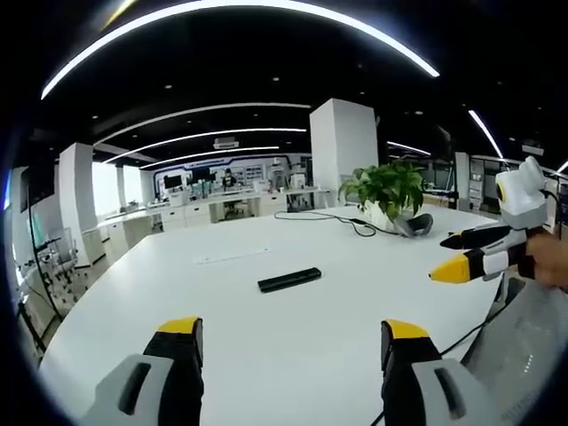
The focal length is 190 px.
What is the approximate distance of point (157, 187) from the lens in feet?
14.056

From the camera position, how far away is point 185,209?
2.414 metres

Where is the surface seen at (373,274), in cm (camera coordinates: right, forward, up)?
(19.4, 42.5, -11.5)

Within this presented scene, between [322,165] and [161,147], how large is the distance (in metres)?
4.492

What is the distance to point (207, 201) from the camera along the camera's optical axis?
2690 millimetres

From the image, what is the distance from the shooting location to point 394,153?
4.205 meters

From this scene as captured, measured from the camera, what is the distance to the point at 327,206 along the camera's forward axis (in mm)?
3474

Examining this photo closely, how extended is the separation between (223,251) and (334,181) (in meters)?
3.005

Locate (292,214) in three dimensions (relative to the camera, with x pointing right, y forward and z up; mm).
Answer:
(-14, 1204, 87)

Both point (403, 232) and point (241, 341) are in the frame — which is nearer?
point (241, 341)

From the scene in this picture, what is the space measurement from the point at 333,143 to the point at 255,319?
339.6 cm

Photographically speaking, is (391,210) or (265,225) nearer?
(391,210)

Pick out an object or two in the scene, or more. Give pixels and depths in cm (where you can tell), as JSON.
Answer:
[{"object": "slim black remote control", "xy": [290, 280], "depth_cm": 41.8}, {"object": "black cable", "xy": [355, 226]}, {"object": "potted green plant", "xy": [390, 186], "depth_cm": 65.1}, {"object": "white table", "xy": [266, 354], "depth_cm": 22.7}]

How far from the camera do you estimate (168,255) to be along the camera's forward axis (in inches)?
24.04

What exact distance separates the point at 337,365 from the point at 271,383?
92 mm

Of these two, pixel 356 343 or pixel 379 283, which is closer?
pixel 356 343

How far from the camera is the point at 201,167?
4701 mm

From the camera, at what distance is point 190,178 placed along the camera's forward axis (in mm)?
4294
